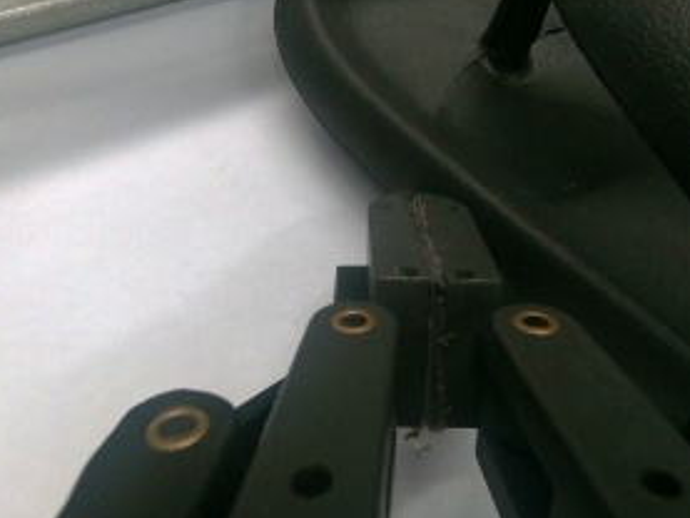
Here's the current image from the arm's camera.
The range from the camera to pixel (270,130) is 5.1 inches.
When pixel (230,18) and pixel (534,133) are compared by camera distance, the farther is pixel (230,18).
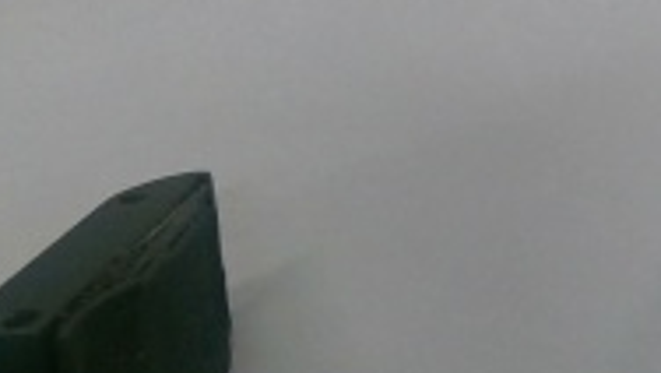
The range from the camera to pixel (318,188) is 4.8 inches.
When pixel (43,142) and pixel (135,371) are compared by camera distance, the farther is pixel (43,142).
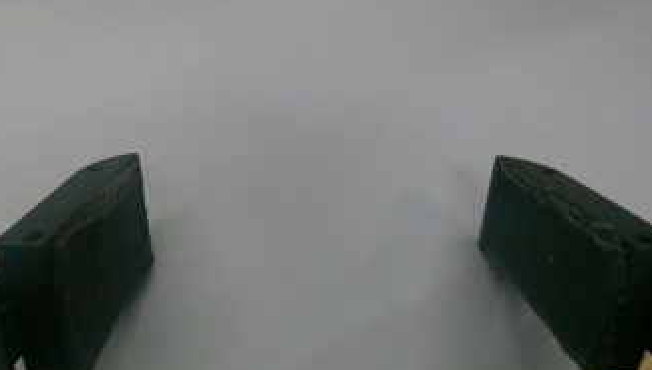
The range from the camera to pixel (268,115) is 5.1 inches.
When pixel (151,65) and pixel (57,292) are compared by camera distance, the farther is pixel (151,65).
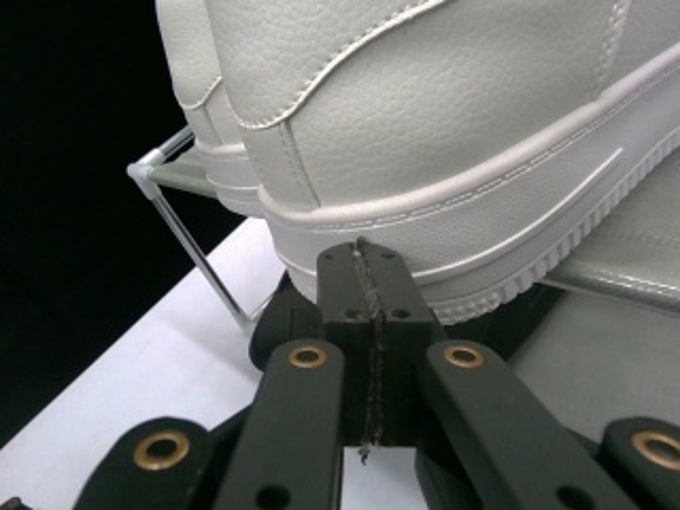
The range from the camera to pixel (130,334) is 20.0 inches.
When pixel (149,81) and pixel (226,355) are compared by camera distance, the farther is pixel (149,81).
